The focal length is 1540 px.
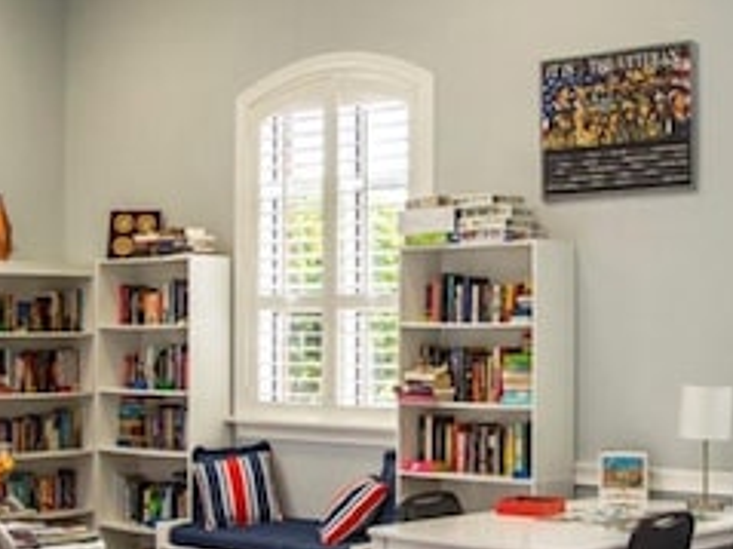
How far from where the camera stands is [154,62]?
345 inches

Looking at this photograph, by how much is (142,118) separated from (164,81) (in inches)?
10.5

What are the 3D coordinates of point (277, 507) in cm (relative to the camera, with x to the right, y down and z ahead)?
(-46, 120, 791)

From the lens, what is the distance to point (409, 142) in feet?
24.6

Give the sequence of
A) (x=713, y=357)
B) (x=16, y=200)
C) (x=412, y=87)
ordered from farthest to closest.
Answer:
(x=16, y=200) → (x=412, y=87) → (x=713, y=357)

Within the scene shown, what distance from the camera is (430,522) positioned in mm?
5701

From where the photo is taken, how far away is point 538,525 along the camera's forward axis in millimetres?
5622

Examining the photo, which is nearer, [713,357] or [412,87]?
[713,357]

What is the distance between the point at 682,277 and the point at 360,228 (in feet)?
6.23

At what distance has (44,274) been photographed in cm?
862

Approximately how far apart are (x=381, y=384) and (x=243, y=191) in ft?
4.47

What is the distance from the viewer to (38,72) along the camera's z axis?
9176mm

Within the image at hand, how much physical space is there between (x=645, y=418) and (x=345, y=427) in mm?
1721

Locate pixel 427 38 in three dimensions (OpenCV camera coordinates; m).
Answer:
(0.30, -1.13, 7.43)

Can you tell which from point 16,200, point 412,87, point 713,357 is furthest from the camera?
point 16,200

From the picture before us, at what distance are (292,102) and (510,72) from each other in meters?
1.43

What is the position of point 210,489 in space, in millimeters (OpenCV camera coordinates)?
(-773, 1065, 7618)

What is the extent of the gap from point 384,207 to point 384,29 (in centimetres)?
87

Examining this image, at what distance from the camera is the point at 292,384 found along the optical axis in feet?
26.3

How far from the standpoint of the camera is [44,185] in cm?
917

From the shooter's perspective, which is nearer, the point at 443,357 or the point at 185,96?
the point at 443,357

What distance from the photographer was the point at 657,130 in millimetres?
6507

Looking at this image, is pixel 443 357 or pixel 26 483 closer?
pixel 443 357
